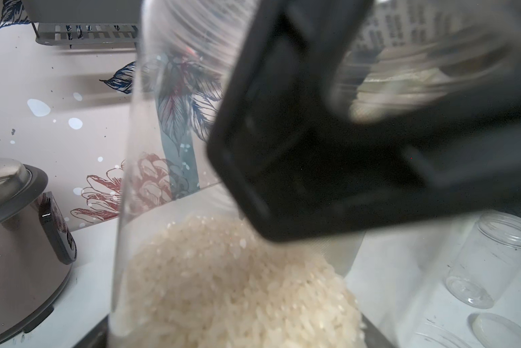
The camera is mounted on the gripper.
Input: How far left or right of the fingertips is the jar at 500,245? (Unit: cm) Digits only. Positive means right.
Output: 33.3
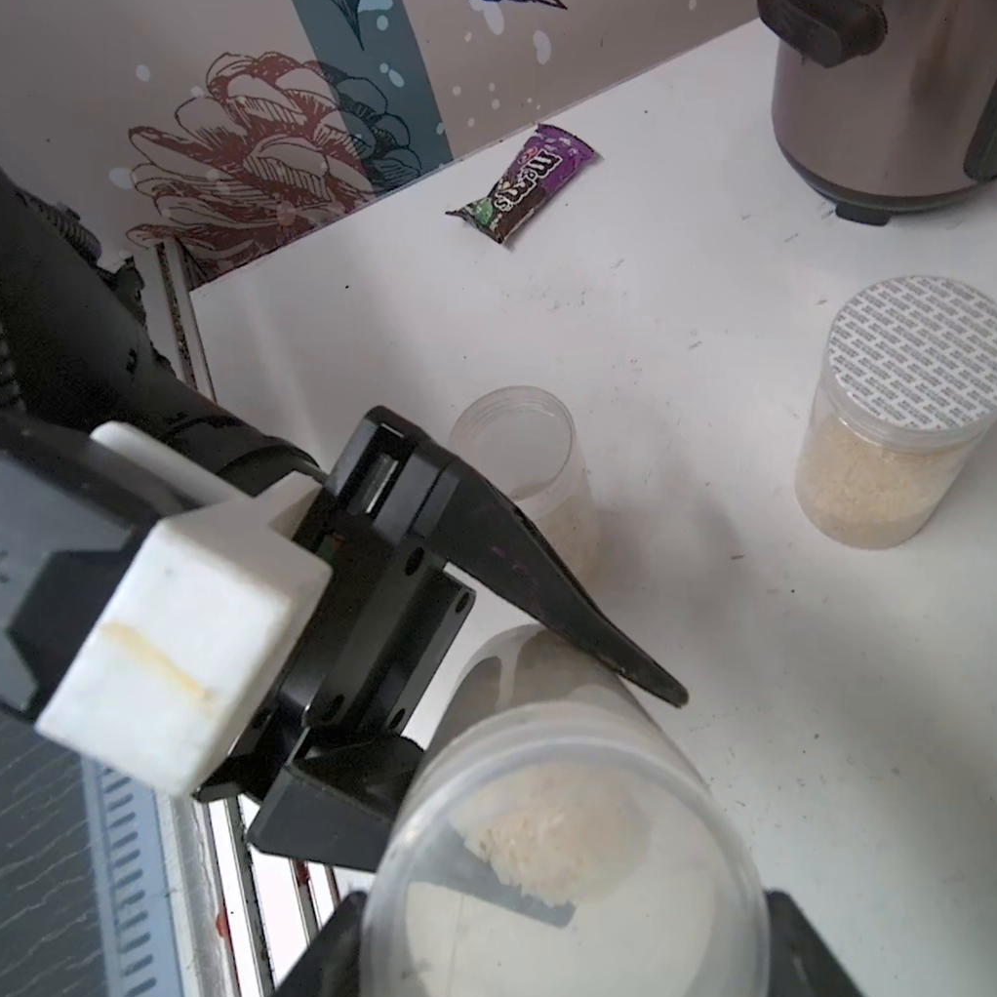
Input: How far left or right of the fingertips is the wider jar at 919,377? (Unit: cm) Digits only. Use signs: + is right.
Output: 15.7
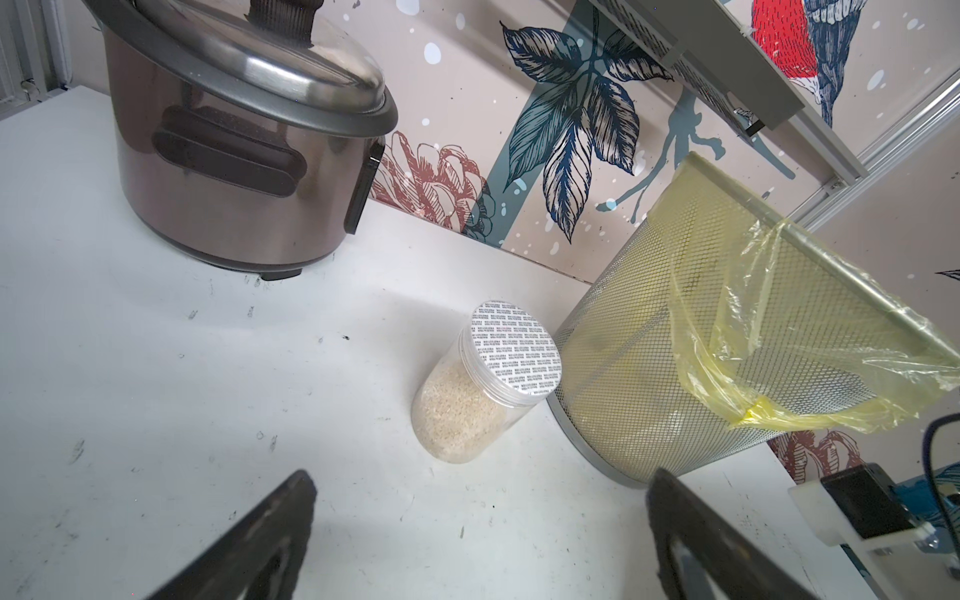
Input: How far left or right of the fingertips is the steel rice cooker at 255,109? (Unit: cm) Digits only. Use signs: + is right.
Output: -13.9
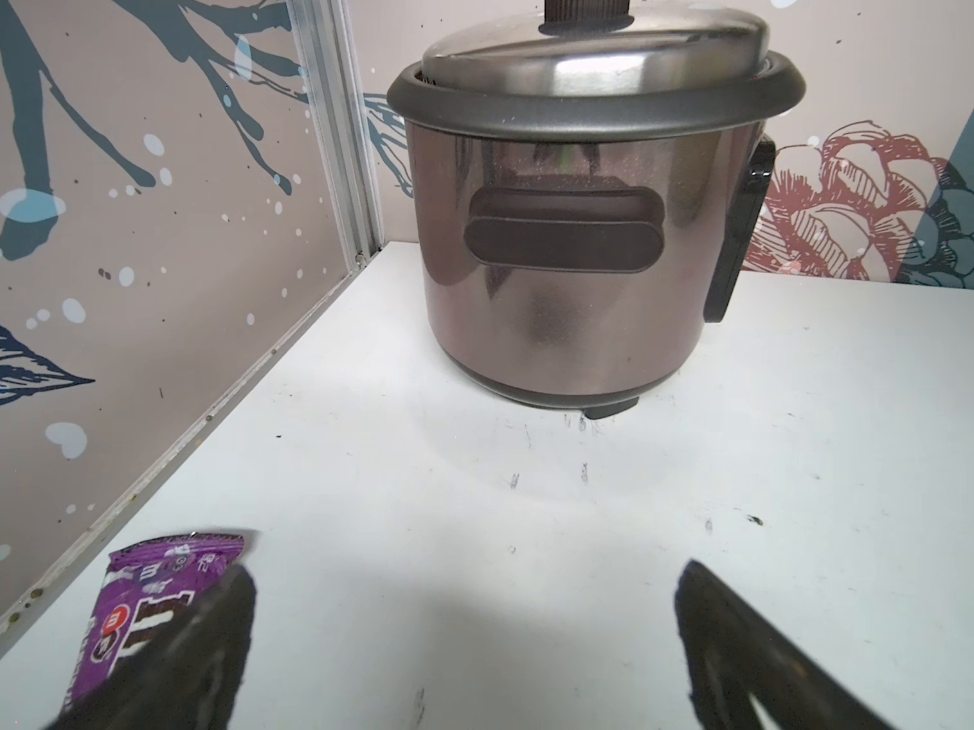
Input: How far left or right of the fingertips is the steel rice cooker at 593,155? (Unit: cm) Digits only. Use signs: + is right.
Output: 5.2
